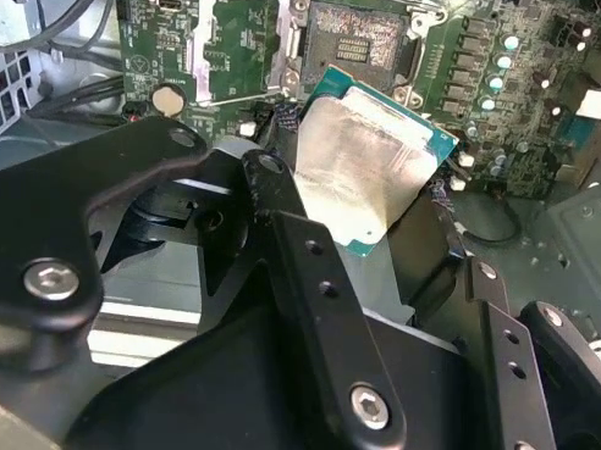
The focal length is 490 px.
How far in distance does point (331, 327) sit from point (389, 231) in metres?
0.088

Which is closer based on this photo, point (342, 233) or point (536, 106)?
point (342, 233)

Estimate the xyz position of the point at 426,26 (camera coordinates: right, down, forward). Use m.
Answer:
(0.074, -0.117, 0.275)

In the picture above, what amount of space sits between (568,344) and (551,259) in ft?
0.692

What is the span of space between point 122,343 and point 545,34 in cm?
28.9

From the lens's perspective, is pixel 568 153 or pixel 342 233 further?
pixel 568 153

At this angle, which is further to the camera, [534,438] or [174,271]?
[174,271]

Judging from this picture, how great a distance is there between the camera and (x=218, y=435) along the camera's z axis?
60 millimetres

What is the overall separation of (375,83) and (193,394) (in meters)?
0.268

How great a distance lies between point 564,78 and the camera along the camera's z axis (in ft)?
0.957

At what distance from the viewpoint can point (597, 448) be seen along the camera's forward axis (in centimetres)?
8.6

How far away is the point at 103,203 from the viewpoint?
0.079 meters

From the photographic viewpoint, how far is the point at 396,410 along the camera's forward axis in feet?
0.214

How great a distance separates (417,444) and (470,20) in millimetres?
264

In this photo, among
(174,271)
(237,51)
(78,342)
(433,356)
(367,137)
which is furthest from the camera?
(237,51)

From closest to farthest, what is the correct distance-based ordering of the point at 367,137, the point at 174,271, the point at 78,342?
the point at 78,342 → the point at 367,137 → the point at 174,271

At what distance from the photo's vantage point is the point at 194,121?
32.8 cm

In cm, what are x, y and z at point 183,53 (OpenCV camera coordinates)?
(-7.3, -10.7, 29.8)

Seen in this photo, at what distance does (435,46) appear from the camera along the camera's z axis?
0.936ft

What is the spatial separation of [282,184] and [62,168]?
0.045m

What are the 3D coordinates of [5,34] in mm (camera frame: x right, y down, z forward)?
(-132, -85, 216)

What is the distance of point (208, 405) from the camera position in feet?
0.205

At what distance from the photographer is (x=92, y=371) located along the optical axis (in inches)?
2.56
